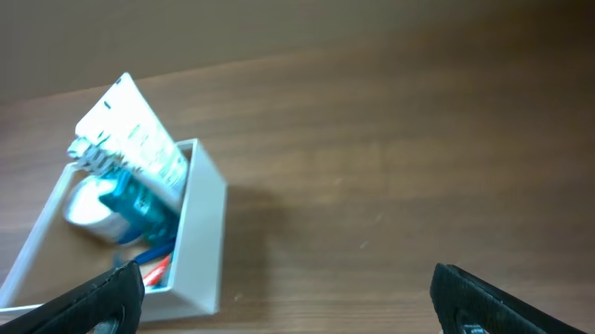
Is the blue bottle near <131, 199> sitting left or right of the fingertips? Left
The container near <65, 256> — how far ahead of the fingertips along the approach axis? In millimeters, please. 214mm
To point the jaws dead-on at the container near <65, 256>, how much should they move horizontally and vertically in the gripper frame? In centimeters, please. 28cm to the left, then 18cm down
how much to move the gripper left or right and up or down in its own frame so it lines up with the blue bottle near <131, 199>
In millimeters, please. 181mm to the left, then 100mm down
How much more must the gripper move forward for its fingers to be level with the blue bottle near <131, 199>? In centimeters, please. 21cm
